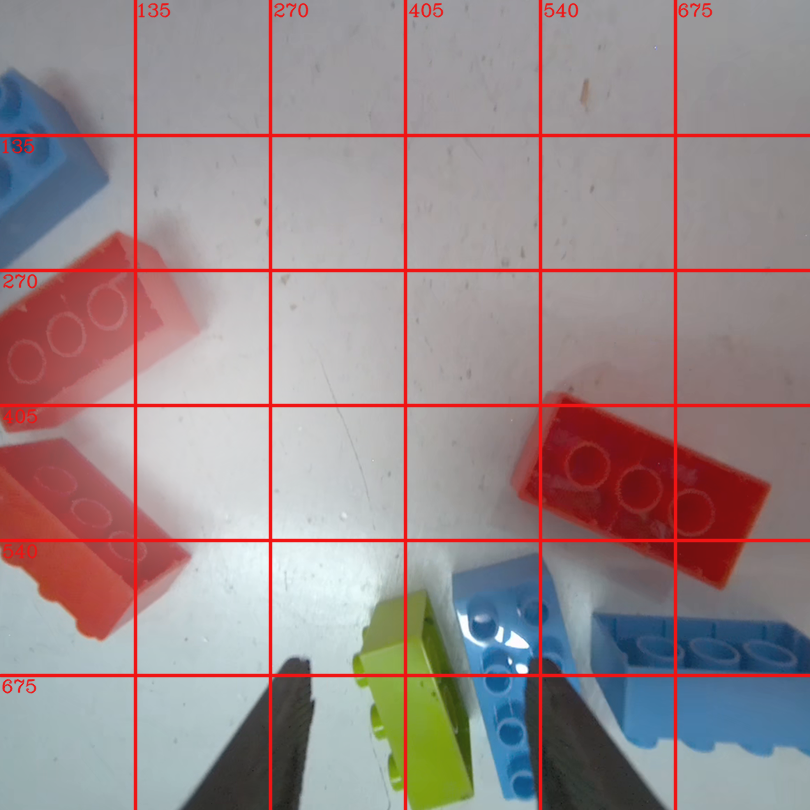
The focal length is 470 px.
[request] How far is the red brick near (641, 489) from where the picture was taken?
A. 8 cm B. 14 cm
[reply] B
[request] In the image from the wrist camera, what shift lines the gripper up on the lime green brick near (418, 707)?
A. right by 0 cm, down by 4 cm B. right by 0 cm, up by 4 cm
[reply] A
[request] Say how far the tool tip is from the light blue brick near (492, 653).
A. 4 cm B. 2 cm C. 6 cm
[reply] C
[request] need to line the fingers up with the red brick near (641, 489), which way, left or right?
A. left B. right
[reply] B
